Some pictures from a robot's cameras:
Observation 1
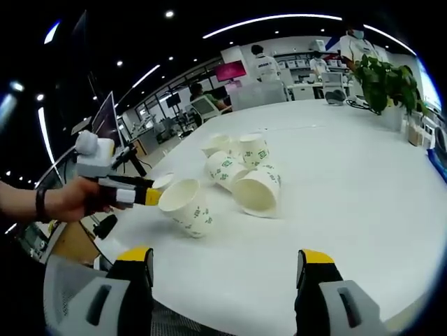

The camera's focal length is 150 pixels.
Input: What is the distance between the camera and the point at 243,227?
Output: Roughly 0.227 m
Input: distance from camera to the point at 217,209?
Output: Roughly 0.281 m
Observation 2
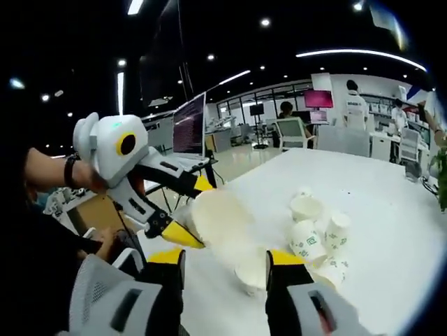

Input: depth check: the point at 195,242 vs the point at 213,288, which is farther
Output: The point at 213,288
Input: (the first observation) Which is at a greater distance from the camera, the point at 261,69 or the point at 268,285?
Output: The point at 261,69
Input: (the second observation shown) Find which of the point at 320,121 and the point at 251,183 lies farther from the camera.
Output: The point at 320,121
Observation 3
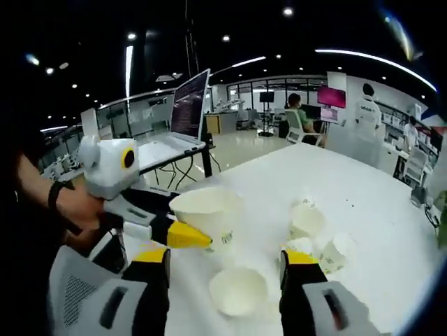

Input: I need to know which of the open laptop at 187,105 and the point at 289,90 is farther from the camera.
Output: The point at 289,90
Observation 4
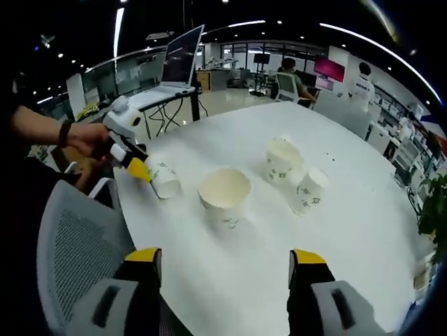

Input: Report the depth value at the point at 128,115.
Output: Roughly 0.227 m
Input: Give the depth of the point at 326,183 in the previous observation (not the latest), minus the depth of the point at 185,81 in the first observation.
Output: -3.933 m
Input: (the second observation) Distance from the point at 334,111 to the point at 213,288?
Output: Roughly 4.899 m
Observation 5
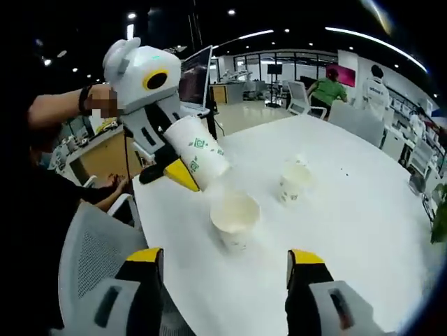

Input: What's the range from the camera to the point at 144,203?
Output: Roughly 0.375 m
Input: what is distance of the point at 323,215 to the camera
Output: Roughly 0.289 m
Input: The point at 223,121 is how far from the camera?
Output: Roughly 2.902 m
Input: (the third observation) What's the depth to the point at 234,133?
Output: Roughly 4.700 m
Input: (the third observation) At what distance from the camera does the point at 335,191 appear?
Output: Roughly 0.429 m
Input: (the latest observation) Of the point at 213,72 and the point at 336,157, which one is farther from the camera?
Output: The point at 213,72
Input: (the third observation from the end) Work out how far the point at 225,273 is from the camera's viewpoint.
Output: Roughly 0.167 m
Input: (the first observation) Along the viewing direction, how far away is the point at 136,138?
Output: Roughly 3.896 m
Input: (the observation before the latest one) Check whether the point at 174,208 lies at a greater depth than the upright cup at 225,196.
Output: Yes
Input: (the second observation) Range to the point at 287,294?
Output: Roughly 0.051 m
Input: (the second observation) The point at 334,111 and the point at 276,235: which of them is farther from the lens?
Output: The point at 334,111
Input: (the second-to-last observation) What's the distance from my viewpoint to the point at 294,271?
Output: Roughly 0.071 m
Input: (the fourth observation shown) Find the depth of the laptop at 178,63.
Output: Roughly 0.407 m
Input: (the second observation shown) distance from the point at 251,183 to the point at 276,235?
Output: Roughly 0.337 m
